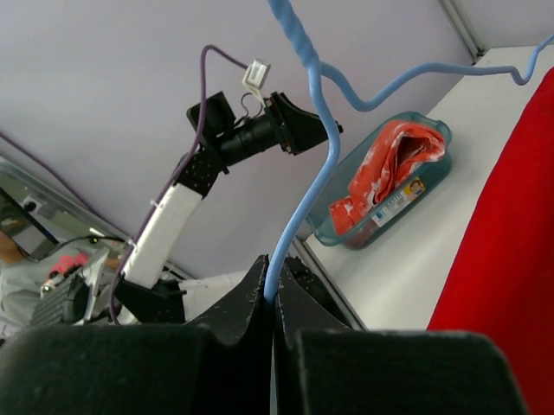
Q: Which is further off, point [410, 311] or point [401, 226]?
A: Point [401, 226].
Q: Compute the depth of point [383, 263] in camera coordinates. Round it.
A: Approx. 70 cm.
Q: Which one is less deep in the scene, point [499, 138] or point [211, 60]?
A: Point [499, 138].
